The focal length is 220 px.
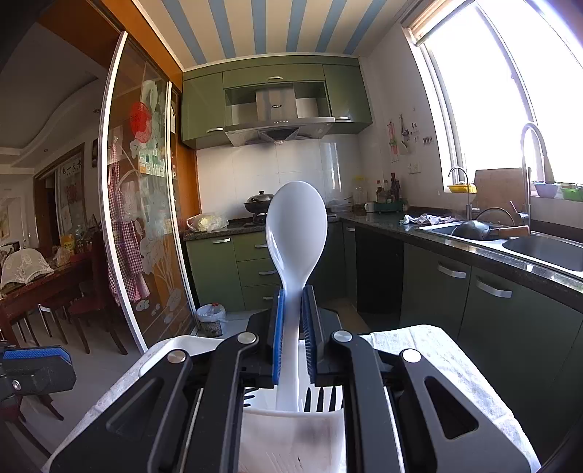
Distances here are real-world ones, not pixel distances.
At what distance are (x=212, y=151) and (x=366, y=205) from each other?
1.601m

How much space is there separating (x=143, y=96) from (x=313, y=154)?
1.697 metres

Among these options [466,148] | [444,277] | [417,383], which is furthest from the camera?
[466,148]

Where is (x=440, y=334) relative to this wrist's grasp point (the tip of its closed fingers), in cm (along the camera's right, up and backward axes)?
(27.8, -13.9, -19.1)

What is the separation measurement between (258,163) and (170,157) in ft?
2.976

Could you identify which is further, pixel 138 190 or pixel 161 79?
pixel 161 79

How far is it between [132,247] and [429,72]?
88.30 inches

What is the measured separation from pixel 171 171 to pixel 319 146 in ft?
4.832

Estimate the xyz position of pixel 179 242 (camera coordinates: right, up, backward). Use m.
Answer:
(-0.861, -0.017, -1.613)

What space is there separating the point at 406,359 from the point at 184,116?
2.221 meters

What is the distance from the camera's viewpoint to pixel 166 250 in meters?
1.408

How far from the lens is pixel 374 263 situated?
123.9 cm

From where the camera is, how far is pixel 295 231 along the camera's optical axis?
0.133 meters

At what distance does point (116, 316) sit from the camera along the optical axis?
1265 millimetres

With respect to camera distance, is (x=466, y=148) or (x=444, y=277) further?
(x=466, y=148)

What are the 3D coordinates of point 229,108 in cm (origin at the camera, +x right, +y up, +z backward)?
(-58.7, 128.5, -185.6)

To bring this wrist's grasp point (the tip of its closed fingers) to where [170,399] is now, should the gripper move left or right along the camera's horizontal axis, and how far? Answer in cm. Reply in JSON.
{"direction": "left", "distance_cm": 3.6}

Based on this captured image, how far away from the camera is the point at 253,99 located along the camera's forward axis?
1.974 metres

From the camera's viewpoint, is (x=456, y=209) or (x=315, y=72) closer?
(x=456, y=209)

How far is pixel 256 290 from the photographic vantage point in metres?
1.807

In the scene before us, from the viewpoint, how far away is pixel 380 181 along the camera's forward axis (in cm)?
183.1

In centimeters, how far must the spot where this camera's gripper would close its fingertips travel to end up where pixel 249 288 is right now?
174.0

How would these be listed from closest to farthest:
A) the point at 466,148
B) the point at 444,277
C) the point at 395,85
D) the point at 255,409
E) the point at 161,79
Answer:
the point at 255,409, the point at 444,277, the point at 466,148, the point at 161,79, the point at 395,85

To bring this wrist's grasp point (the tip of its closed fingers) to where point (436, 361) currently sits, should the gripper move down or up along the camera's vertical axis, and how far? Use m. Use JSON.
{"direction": "down", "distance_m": 0.154}

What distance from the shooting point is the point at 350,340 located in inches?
2.99

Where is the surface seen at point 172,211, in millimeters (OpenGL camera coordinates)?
(-893, 217, -1544)

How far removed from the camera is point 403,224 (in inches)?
41.40
